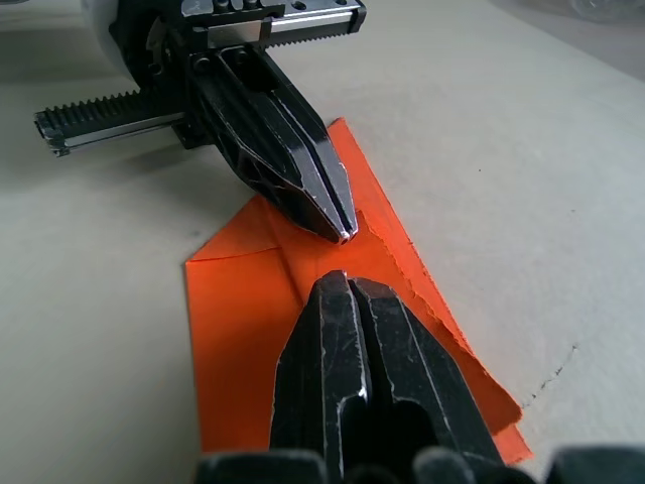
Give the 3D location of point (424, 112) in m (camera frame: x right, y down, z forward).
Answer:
(0.046, -0.057, 0.177)

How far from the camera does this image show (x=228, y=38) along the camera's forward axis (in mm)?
123

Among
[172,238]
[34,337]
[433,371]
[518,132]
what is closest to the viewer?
[433,371]

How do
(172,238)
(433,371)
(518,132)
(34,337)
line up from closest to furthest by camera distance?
(433,371) → (34,337) → (172,238) → (518,132)

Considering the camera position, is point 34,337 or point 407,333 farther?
point 34,337

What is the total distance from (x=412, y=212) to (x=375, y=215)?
0.013 meters

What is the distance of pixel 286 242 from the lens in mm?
127

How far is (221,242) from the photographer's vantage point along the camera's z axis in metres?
0.125

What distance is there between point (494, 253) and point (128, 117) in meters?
0.129

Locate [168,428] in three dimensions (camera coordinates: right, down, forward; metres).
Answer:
(-0.034, 0.041, 0.085)

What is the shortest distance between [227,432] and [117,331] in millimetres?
38

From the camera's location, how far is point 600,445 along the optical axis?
0.090 meters

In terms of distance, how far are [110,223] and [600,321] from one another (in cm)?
14.8

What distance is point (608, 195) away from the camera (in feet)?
0.495

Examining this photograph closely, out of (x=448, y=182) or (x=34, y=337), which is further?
(x=448, y=182)

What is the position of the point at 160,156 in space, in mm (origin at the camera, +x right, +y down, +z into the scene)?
(-60, -31, 146)

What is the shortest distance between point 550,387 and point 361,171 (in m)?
0.092

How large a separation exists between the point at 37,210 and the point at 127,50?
0.206ft

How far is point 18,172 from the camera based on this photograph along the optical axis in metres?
0.129

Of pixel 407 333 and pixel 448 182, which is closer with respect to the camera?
pixel 407 333

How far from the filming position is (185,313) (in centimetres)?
10.5

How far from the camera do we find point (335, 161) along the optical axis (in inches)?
4.78

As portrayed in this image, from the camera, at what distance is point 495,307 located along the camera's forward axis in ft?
0.370
